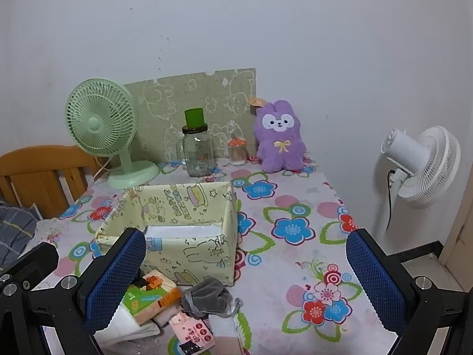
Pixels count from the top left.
How far does the camera sit from the purple plush bunny seen at (277, 125) (m)? Leave out the unit.
0.676
Any idea how far the fabric storage box seen at (191, 226) is from the white fan seen at (427, 160) (m)? Leave out the unit.
0.703
Does a 0.08 m opening suffice to grasp the purple plush bunny seen at (277, 125) across its width?
No
